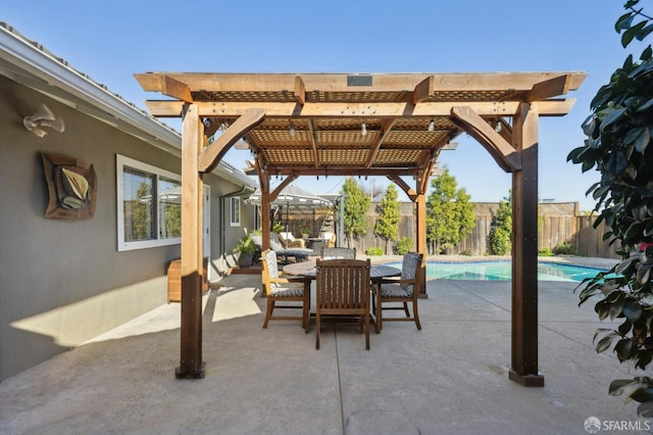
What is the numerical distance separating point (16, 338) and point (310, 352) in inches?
103

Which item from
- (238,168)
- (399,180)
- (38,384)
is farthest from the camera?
(238,168)

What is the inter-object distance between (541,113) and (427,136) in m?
1.97

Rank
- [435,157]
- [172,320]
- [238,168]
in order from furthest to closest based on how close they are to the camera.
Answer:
[238,168] > [435,157] > [172,320]

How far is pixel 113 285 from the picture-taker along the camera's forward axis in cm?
410

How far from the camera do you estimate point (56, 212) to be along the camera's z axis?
10.4 feet

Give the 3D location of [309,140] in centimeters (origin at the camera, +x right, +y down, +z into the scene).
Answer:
(-26, -121, 508)

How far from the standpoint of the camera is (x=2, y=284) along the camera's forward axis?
8.82 feet

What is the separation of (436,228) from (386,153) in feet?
27.5

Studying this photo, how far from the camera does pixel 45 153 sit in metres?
3.07

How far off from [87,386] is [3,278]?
3.73ft

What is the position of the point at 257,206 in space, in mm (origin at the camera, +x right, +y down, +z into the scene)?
(-2766, -430, 13039)

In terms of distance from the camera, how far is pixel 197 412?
2.32m

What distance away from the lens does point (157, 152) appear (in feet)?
17.0

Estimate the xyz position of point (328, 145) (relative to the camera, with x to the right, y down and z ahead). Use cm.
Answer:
(3, -119, 536)

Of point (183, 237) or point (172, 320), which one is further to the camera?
point (172, 320)

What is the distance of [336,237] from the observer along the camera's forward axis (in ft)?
41.6

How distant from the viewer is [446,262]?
12.2 metres

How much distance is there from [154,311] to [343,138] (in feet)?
12.7

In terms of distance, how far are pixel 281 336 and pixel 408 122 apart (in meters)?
3.10

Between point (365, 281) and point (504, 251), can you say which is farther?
point (504, 251)

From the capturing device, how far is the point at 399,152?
5.79m

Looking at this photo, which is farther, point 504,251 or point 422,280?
point 504,251
